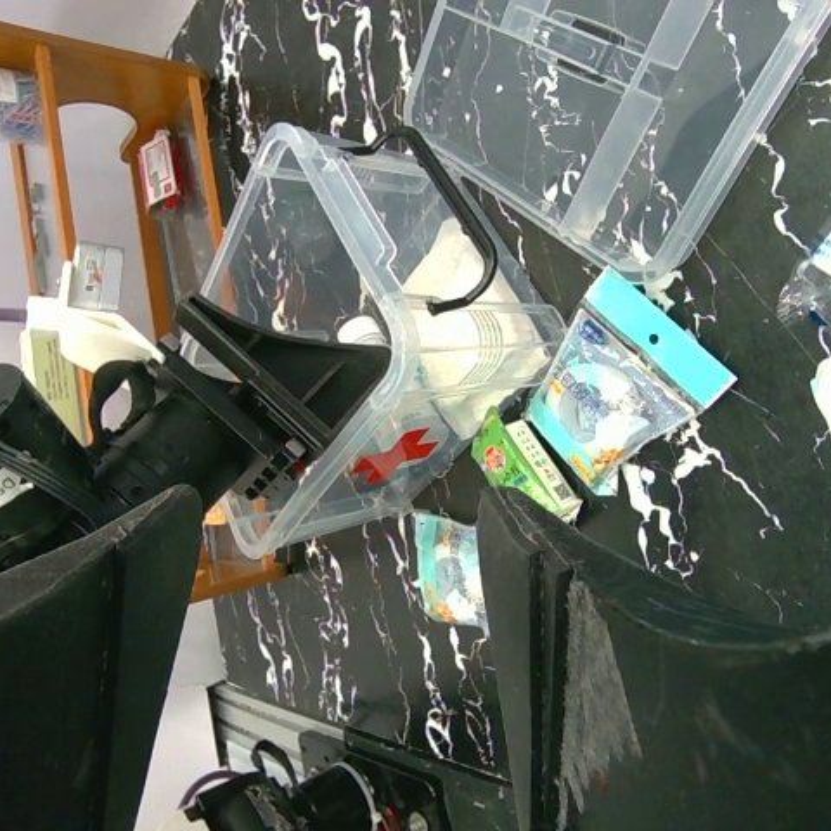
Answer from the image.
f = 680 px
Query: Is the lid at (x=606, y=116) inside a full-height crop that spans from the image's right edge to the gripper?
Result: yes
Query: Turning the camera which way, right or left, would succeed in moving the lid toward the centre of the frame?
Result: right
